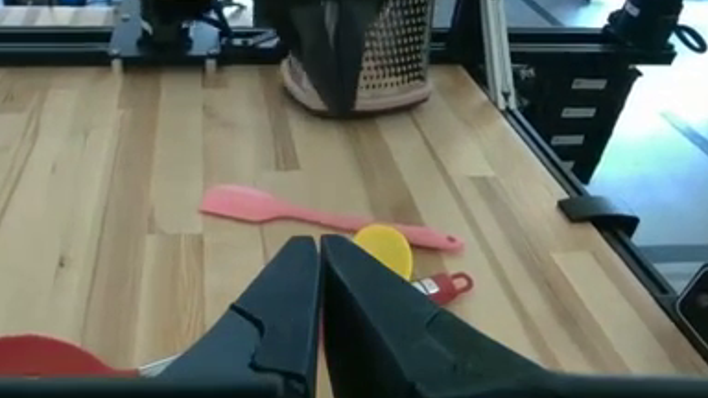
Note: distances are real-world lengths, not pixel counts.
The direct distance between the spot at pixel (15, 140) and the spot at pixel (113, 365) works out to 28 centimeters.
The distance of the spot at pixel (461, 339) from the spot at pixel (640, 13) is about 84 centimeters.
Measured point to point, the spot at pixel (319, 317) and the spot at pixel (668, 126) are 288 centimeters apart.
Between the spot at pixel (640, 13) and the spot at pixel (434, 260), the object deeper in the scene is the spot at pixel (640, 13).
